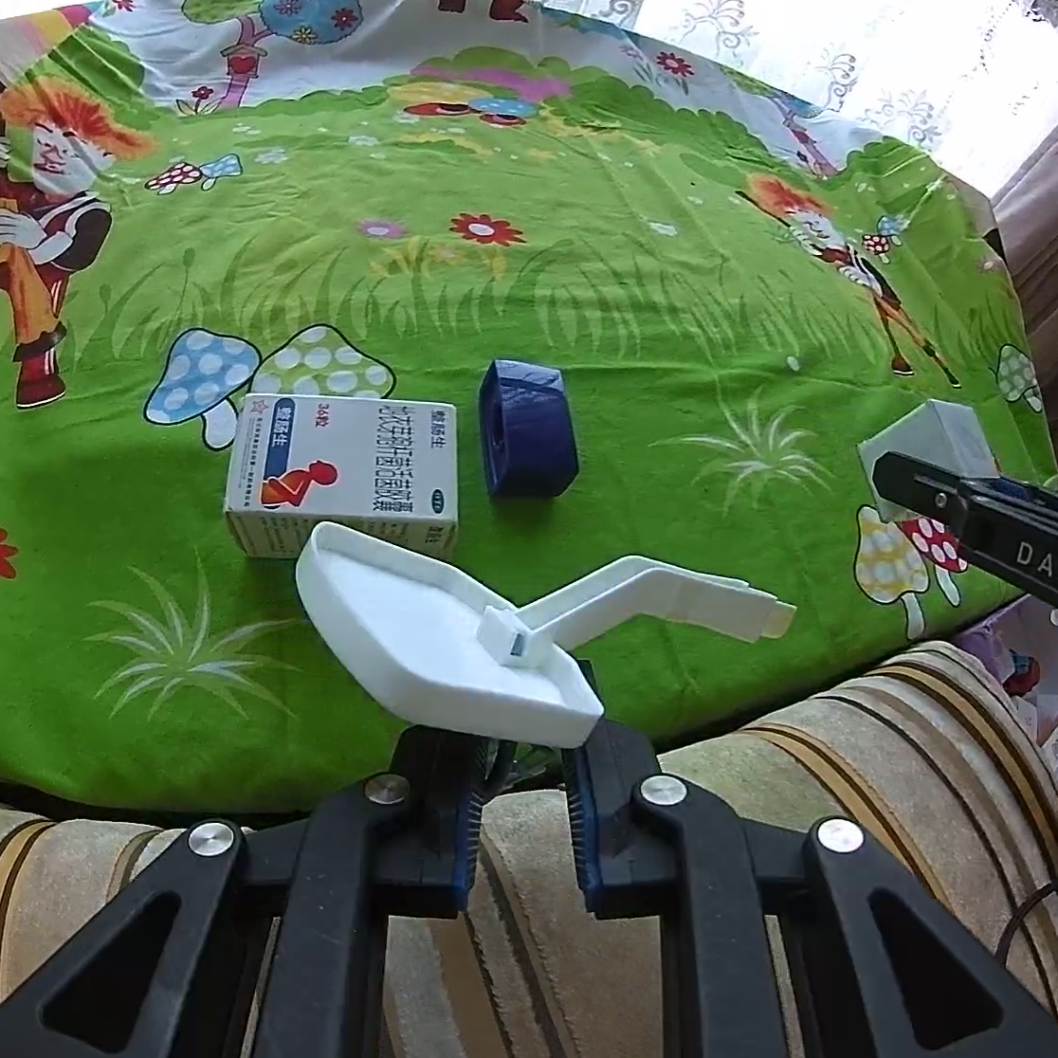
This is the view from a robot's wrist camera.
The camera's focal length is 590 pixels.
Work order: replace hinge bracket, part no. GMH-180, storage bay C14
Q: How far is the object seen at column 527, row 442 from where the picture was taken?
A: 20.3 centimetres.
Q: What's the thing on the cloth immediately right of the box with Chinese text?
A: A dark blue object with a hole in its side
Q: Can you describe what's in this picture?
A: A black two-jaw gripper is at a white shallow tray-like piece with a bent handle, over a green cartoon-print cloth that also holds a medicine box and a dark blue object.
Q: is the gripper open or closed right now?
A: Partly open
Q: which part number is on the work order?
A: GMH-180
